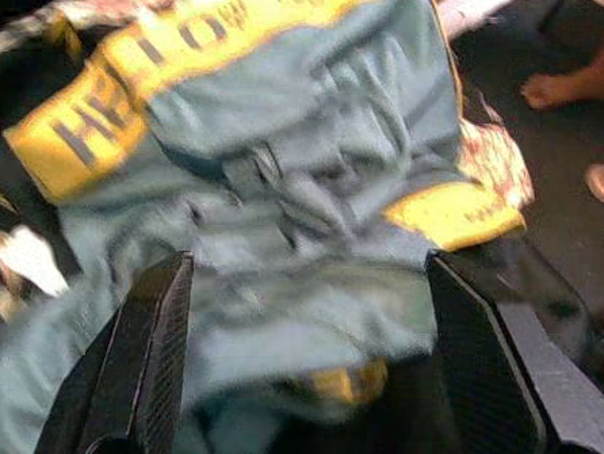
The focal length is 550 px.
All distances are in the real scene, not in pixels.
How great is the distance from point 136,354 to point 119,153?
143 mm

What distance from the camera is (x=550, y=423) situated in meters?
0.07

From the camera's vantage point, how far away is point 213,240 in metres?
0.19

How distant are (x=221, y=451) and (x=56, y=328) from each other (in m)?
0.07

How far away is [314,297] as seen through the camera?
0.19 meters

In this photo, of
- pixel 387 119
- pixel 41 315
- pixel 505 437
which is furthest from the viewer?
pixel 387 119

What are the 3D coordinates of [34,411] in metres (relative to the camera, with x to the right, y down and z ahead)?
(-0.085, 0.058, 0.171)

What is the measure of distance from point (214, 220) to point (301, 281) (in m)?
0.04

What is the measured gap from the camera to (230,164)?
206mm

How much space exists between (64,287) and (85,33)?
0.340 ft

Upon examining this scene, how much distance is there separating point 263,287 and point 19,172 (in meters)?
0.11

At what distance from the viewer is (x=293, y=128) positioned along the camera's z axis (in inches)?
8.03

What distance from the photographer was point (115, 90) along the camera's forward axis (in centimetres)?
21.1

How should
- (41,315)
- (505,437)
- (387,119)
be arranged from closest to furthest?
(505,437), (41,315), (387,119)

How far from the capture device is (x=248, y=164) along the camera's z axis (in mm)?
205

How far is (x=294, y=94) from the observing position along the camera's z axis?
207 mm

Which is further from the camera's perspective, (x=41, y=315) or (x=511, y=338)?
(x=41, y=315)

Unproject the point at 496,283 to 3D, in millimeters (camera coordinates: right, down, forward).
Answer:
(33, 10, 99)

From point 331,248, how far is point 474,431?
10.2 cm

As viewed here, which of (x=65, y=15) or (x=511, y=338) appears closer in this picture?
(x=511, y=338)

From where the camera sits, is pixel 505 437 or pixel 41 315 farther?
pixel 41 315

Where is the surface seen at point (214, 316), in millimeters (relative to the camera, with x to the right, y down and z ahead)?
(-30, 31, 190)

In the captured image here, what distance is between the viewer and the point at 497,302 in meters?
0.09
